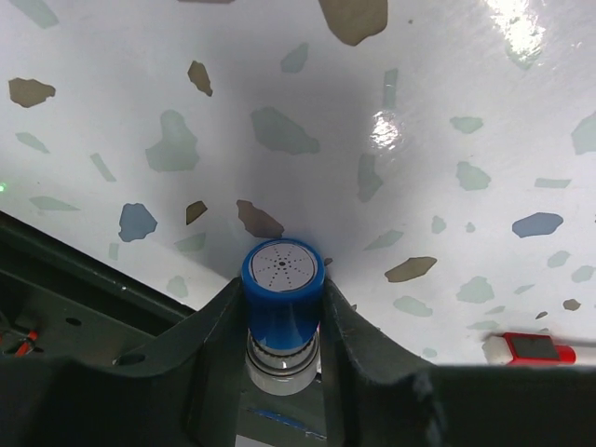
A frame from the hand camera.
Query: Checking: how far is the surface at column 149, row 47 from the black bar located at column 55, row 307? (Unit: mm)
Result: 124 millimeters
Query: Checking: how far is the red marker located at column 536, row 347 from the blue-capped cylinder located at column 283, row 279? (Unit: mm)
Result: 133 millimeters
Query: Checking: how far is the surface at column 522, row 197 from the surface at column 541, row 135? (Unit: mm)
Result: 23 millimeters
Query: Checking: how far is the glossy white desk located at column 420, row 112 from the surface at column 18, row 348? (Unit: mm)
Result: 212 millimeters
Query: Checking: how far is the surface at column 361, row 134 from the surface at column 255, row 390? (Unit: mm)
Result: 182 millimeters
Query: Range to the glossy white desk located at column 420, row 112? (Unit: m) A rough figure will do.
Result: 0.09 meters
